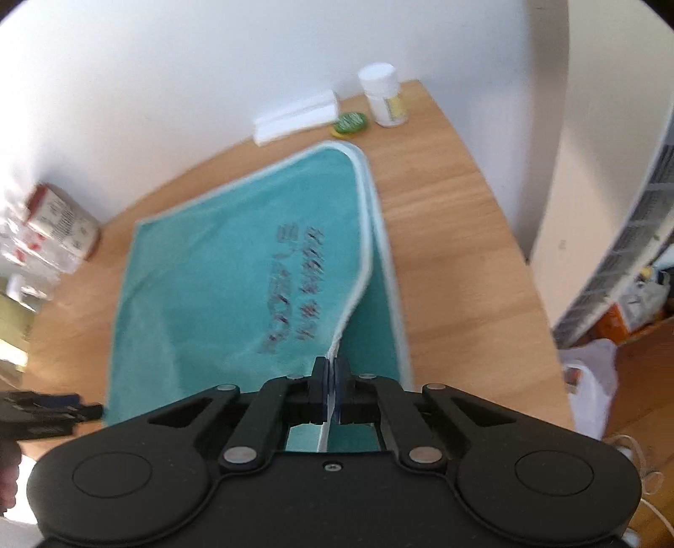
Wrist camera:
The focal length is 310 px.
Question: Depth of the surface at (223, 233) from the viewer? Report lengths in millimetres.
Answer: 300 mm

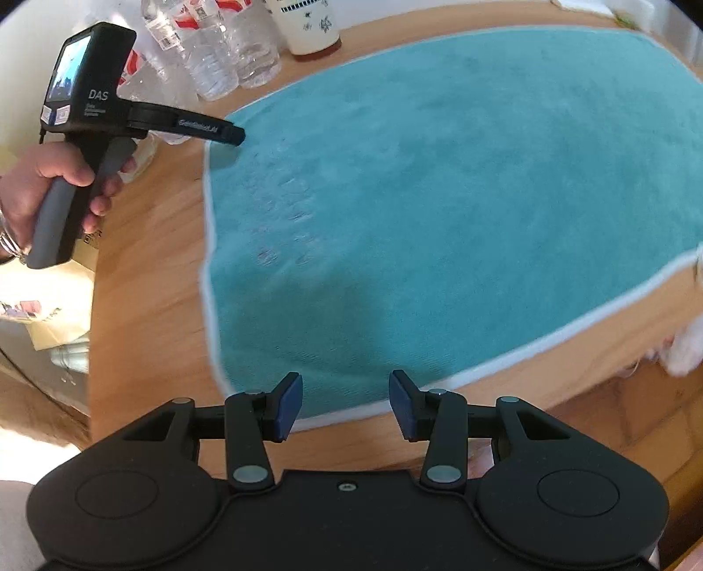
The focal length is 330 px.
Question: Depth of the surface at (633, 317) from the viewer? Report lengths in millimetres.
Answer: 137 mm

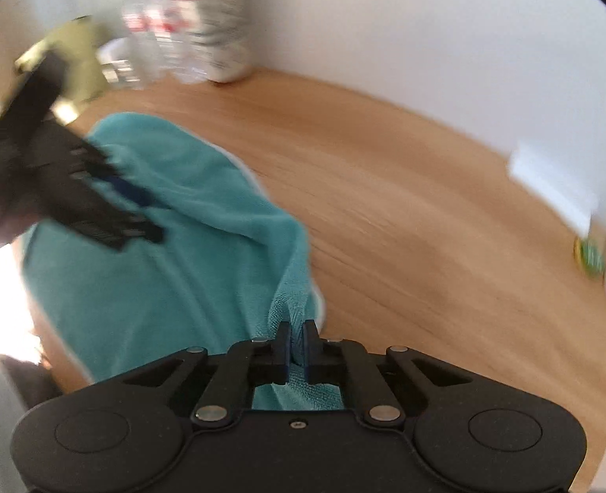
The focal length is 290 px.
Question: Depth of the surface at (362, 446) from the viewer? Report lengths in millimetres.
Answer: 46 mm

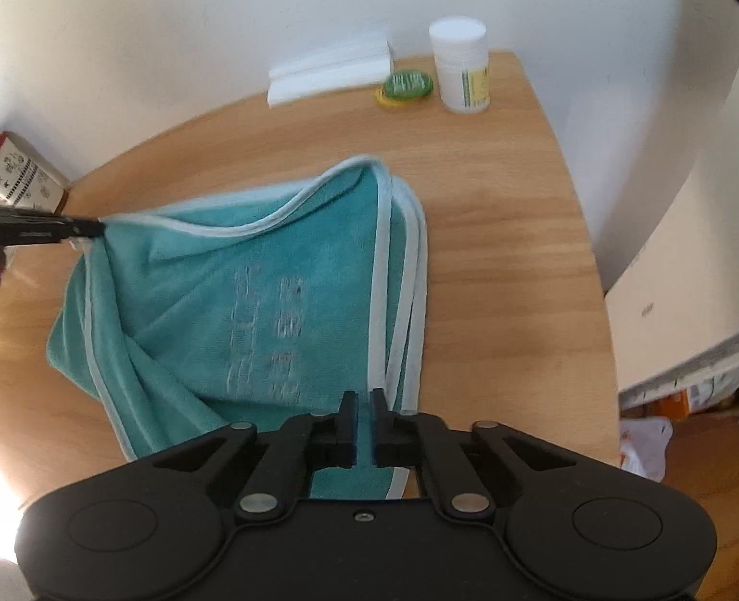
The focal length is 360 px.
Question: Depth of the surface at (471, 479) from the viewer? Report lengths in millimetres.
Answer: 62 mm

